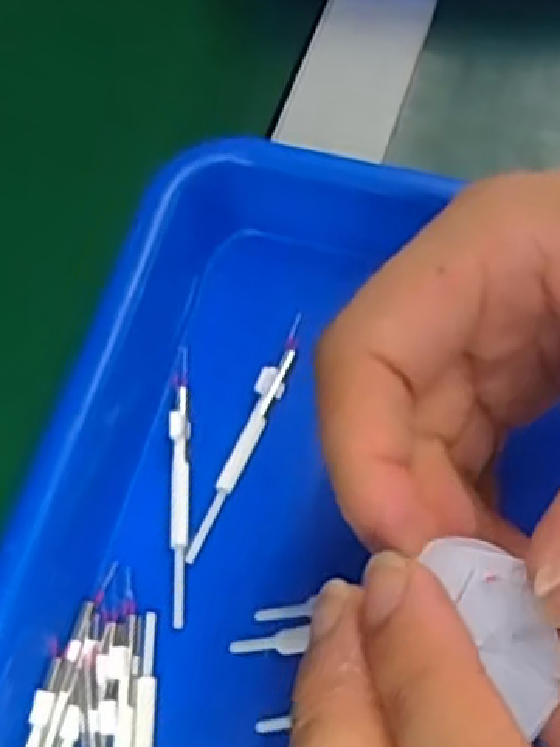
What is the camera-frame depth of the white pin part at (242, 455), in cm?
28.2
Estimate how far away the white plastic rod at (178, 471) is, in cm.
27.5
